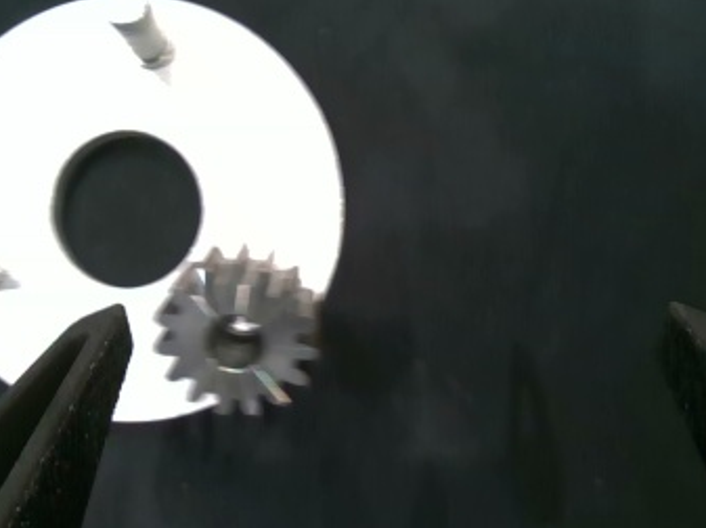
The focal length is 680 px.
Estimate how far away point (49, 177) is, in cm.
22.0
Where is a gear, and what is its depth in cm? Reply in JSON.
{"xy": [235, 315], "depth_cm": 17.1}
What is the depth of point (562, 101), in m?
0.217
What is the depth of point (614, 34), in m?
0.215
